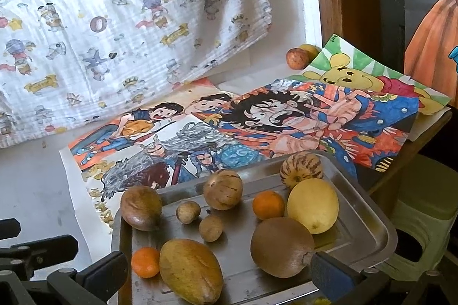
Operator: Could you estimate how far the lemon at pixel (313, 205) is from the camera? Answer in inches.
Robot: The depth is 10.5 inches.
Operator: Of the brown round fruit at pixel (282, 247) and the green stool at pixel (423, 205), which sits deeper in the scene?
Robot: The more distant is the green stool.
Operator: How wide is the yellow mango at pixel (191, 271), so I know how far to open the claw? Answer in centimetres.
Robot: Best guess: 7.2 centimetres.
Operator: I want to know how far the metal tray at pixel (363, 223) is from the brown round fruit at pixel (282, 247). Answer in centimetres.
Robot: roughly 11.3 centimetres
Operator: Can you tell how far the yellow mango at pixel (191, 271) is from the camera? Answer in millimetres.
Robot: 240 millimetres, roughly.
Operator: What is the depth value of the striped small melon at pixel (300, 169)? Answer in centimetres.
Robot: The depth is 31.7 centimetres.
